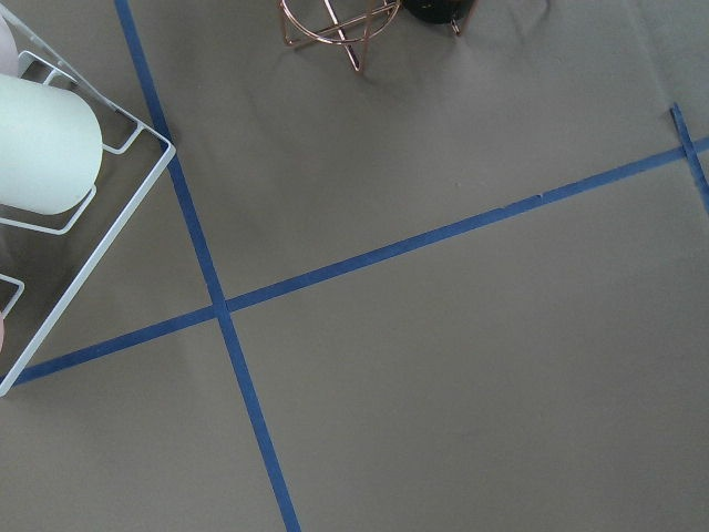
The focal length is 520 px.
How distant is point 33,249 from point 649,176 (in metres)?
0.490

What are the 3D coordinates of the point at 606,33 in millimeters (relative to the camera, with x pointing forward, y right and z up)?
(430, 210, 197)

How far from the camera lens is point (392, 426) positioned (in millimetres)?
396

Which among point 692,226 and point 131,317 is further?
point 692,226

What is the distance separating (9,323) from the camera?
384 mm

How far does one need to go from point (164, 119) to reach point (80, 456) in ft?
0.860

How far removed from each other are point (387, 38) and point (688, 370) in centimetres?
36.2

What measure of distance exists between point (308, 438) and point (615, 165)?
0.329 meters

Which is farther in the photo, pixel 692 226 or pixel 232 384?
pixel 692 226

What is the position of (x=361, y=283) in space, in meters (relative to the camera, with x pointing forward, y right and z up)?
(0.403, 0.005, -0.011)

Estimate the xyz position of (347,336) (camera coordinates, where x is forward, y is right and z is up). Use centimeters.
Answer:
(39.9, -0.6, -5.2)

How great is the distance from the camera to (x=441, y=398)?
0.400 m

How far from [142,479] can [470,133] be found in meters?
0.367

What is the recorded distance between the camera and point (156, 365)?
1.275 ft

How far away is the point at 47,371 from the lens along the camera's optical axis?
0.384 meters

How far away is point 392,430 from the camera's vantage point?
1.298 feet

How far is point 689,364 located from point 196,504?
401 mm

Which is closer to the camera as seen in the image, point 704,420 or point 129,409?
point 129,409

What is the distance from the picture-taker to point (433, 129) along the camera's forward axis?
1.361 ft

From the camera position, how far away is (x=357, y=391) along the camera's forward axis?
1.300 feet

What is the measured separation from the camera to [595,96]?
16.74 inches
